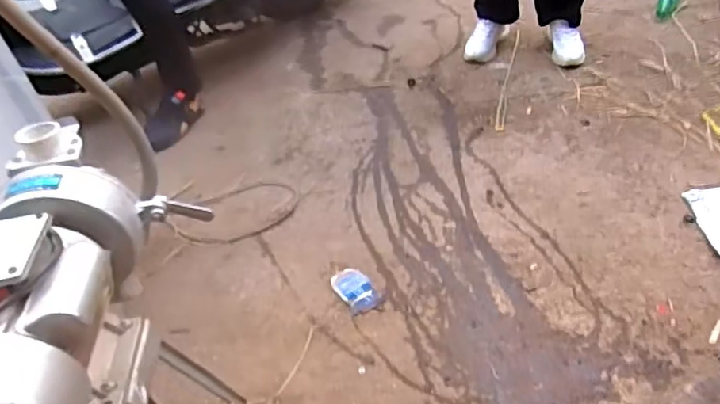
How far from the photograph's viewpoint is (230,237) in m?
1.497

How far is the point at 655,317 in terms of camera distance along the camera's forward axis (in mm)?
1043

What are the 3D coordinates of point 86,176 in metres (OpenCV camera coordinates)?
(-0.353, -0.032, 0.839)

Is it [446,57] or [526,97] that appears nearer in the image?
[526,97]

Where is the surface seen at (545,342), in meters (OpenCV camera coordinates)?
(0.344, 0.261, 1.054)

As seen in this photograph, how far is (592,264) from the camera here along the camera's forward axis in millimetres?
1183

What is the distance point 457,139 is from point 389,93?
0.325 metres

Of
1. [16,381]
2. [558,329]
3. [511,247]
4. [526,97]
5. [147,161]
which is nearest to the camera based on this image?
[16,381]

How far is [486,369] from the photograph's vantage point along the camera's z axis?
1038 mm

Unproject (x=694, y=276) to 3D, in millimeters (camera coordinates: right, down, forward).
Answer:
(662, 147, 1093)

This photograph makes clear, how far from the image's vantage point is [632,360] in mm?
983

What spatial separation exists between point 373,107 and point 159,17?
657 mm

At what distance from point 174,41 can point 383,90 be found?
2.044 feet

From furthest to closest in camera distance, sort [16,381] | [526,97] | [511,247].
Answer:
1. [526,97]
2. [511,247]
3. [16,381]

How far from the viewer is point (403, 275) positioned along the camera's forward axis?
1279 millimetres

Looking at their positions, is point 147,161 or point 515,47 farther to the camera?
point 515,47

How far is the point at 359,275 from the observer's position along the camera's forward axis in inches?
50.76

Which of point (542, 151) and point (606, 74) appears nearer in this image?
point (542, 151)

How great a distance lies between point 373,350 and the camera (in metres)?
1.132

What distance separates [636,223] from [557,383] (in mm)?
459

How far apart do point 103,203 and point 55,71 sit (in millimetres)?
715

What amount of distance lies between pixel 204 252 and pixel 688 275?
108.3cm

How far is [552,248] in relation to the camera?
124.5cm
